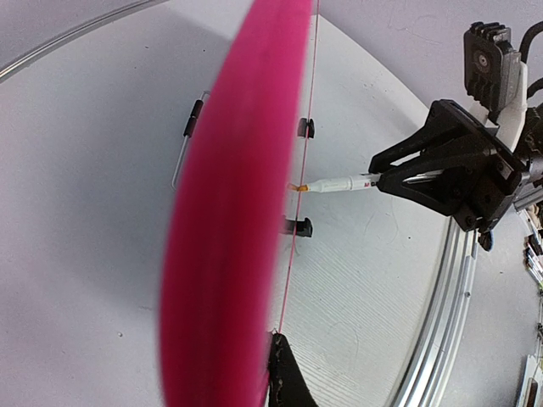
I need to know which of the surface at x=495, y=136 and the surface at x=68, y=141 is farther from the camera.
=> the surface at x=68, y=141
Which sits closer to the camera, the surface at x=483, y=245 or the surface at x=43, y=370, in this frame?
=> the surface at x=43, y=370
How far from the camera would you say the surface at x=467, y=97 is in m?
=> ~0.583 m
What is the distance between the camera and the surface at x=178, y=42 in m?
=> ~0.415 m
